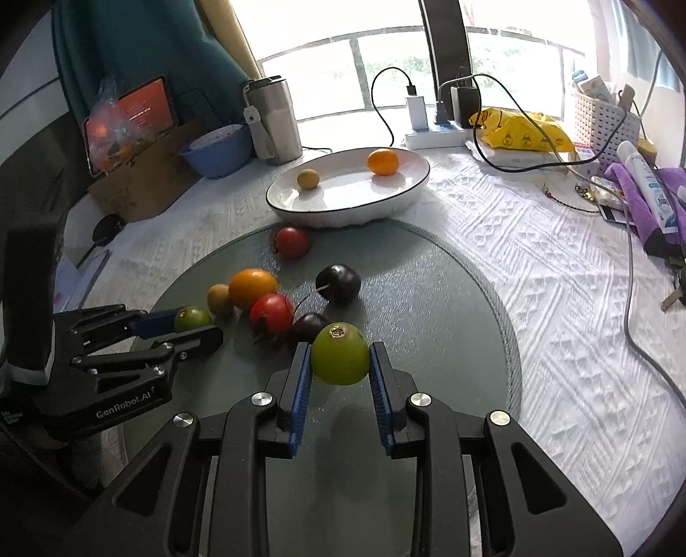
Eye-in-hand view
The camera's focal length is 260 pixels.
more distant: the surface at (525, 267) or the surface at (540, 177): The surface at (540, 177).
distance the surface at (314, 261) to the surface at (540, 177): 11.4 inches.
lens-to-surface at (490, 182) distance: 9.8 inches.
